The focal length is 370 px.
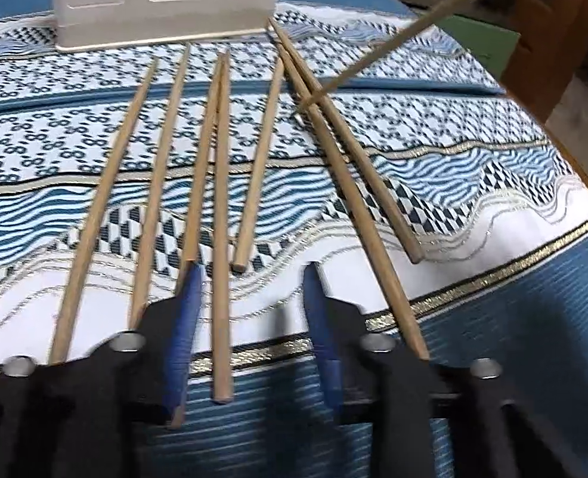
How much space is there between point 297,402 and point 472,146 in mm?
223

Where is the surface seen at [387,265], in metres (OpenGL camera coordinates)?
(0.044, -0.013, -0.170)

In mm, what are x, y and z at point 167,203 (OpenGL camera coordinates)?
(-60, 16, -167)

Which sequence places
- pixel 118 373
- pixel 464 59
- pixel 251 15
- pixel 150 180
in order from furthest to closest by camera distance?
pixel 464 59 > pixel 251 15 > pixel 150 180 > pixel 118 373

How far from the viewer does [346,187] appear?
192 mm

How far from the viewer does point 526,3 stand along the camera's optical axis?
2.740ft

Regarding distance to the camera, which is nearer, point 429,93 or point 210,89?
point 210,89

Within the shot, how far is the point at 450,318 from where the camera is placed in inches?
6.63

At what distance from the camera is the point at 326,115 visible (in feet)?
0.756

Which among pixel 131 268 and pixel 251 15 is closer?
pixel 131 268

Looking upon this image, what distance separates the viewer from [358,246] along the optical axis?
0.179 metres

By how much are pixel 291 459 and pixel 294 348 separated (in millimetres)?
45

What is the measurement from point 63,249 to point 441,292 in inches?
7.08

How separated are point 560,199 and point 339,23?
27.8 cm

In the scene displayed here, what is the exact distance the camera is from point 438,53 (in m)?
0.351

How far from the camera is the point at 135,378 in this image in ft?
0.238

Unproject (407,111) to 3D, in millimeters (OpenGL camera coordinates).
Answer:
(90, 95, -263)

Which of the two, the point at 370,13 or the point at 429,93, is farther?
the point at 370,13

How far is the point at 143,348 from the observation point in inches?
3.16

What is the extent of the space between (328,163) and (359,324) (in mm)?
129

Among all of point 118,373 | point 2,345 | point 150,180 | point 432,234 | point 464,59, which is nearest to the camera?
point 118,373

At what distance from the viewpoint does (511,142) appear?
28.2 cm

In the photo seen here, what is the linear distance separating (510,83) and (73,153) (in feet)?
4.299
